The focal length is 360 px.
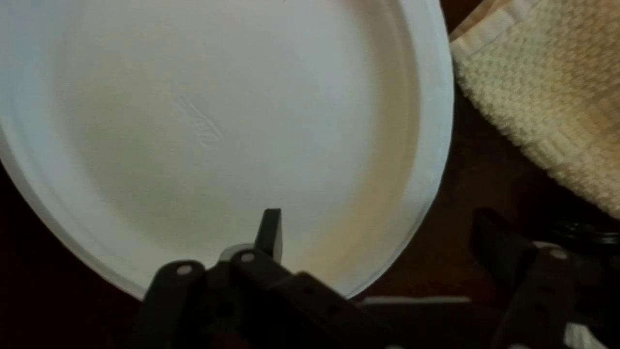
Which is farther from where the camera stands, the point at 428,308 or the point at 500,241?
the point at 500,241

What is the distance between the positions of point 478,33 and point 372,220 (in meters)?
0.103

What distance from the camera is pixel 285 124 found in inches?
7.48

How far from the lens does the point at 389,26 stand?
15.5 cm

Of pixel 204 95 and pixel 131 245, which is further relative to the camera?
pixel 131 245

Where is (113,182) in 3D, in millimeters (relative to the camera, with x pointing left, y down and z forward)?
(124, 4, 222)

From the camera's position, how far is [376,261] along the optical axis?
0.660 feet

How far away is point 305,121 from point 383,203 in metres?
0.060

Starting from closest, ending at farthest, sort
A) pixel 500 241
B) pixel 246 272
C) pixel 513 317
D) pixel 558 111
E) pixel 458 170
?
pixel 513 317
pixel 246 272
pixel 500 241
pixel 558 111
pixel 458 170

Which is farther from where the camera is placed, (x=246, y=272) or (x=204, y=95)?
(x=204, y=95)

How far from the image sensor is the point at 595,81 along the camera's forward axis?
15.0 centimetres

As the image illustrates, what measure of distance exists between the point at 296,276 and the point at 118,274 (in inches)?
7.09

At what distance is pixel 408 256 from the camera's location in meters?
0.215

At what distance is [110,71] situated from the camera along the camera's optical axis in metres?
0.196

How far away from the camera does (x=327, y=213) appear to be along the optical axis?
207mm

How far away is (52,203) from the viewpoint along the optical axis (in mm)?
218

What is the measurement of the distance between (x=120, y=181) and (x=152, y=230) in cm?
3.7

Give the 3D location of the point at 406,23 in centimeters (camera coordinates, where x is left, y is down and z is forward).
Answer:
(-4.0, -6.4, 14.9)

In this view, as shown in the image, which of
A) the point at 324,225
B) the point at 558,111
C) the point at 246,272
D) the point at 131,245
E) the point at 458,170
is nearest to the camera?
the point at 246,272

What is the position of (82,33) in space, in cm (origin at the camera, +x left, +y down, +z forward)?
(12.3, -7.7, 19.1)

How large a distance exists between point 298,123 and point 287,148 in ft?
0.051

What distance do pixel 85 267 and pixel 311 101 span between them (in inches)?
8.63

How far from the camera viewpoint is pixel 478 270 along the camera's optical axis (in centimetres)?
21.0
